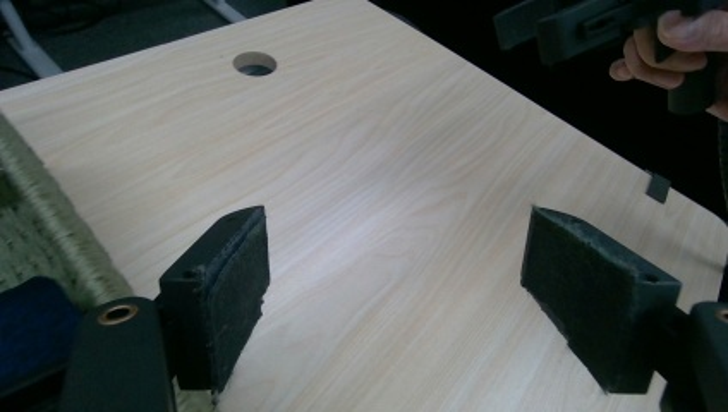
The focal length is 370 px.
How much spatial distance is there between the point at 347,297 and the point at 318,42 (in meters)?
0.353

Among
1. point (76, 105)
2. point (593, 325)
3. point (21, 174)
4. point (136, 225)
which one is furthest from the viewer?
point (76, 105)

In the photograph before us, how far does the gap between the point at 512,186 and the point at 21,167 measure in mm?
381

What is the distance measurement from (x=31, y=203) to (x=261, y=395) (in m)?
0.162

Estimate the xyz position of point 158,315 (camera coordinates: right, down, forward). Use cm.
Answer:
(-3.4, 1.8, 6.1)

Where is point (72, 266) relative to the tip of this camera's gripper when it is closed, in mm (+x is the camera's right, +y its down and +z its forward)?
(-121, 16, 28)

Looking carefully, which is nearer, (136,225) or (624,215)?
(136,225)

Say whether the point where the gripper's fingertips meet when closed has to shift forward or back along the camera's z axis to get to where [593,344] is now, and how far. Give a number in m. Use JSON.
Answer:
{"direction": "back", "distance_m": 0.037}

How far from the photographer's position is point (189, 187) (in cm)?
31.6

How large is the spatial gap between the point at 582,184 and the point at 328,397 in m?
0.349

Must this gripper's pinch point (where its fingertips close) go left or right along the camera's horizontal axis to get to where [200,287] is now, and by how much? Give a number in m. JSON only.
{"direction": "left", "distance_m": 0.036}

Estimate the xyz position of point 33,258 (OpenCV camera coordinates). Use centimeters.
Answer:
(-22.5, 3.5, 25.1)

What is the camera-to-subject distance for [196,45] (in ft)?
1.424

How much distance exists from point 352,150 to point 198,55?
0.712 feet

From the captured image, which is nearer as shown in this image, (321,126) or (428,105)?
(321,126)

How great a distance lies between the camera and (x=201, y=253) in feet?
0.221

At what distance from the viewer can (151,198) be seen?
0.995ft

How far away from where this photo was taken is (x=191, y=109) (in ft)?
1.219

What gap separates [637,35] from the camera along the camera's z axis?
241 mm

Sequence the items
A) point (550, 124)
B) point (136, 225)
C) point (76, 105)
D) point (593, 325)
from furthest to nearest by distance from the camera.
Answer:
point (550, 124) → point (76, 105) → point (136, 225) → point (593, 325)

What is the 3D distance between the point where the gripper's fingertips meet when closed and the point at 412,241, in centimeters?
21.5

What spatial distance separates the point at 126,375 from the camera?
0.048 m

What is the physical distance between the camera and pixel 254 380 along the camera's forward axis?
0.238m

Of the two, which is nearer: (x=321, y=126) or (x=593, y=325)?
(x=593, y=325)

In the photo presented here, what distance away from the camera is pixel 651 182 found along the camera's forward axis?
435 millimetres

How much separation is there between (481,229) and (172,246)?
26.3 cm

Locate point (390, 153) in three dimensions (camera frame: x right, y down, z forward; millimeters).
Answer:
(27, -54, 385)
